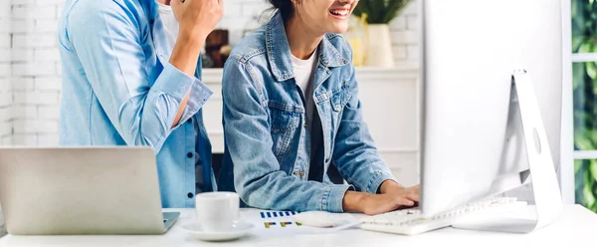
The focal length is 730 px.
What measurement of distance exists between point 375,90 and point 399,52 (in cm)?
31

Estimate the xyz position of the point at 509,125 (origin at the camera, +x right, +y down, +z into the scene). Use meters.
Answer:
(0.39, 0.00, 1.35)

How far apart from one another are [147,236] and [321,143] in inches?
25.9

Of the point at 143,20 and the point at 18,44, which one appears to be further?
the point at 18,44

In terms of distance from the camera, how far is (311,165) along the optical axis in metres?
1.94

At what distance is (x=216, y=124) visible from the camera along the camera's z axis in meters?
3.68

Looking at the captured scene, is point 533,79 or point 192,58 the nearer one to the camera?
point 533,79

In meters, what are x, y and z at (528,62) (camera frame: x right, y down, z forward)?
(0.43, -0.12, 1.38)

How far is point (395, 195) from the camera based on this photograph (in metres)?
1.58

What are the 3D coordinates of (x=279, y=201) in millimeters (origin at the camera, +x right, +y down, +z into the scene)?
(-43, 175, 1636)

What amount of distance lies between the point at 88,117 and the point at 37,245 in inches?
19.1

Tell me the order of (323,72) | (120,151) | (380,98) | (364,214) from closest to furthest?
1. (120,151)
2. (364,214)
3. (323,72)
4. (380,98)

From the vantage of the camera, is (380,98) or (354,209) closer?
(354,209)

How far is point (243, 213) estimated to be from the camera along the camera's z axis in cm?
160

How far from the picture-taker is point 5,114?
3725 mm

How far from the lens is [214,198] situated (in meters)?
1.33

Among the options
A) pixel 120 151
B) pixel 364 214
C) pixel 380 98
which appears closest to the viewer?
pixel 120 151

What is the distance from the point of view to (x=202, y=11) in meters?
1.71

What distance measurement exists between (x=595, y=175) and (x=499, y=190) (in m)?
2.25

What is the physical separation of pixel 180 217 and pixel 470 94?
26.7 inches

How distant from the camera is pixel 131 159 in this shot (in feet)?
4.25

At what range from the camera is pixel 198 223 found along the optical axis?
138 centimetres

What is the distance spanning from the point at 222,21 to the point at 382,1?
33.2 inches
